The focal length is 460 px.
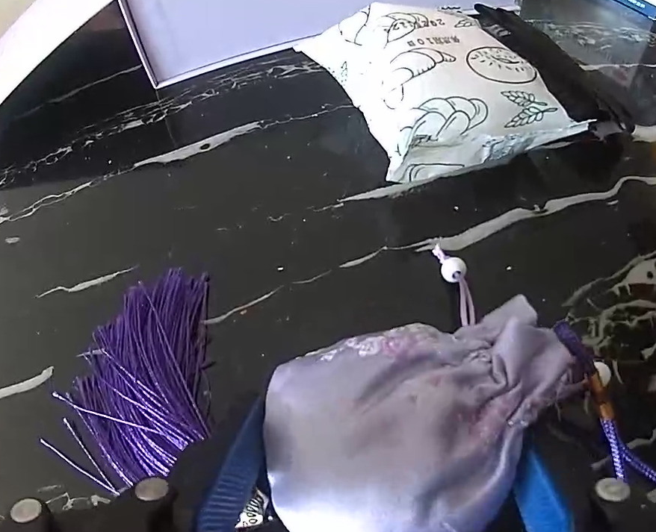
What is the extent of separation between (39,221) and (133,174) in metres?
0.05

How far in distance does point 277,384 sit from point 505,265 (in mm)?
87

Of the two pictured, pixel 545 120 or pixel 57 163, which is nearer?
pixel 545 120

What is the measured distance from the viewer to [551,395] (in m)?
0.09

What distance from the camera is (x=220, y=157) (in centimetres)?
18.7

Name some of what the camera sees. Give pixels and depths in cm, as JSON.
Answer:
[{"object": "black marble table", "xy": [256, 211], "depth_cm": 16.9}, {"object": "lavender satin drawstring pouch", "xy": [413, 435], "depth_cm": 8.8}, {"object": "white printed packet", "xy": [443, 84], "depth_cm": 13.9}, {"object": "purple tassel", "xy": [152, 383], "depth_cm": 13.2}]

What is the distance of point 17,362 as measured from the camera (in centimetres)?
14.4

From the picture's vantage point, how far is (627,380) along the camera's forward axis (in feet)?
0.39

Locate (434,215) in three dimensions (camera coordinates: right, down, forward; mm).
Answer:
(38, -18, 160)

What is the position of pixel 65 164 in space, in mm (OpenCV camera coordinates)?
(-133, -51, 201)

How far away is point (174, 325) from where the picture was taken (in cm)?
14.4

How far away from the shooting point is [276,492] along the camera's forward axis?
0.10m

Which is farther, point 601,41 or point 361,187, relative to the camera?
point 601,41

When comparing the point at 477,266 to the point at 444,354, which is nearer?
the point at 444,354

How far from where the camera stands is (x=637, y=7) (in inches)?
9.90

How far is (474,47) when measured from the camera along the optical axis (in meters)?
0.15

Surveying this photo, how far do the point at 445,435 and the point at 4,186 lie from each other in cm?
24.2

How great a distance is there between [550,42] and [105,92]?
239mm
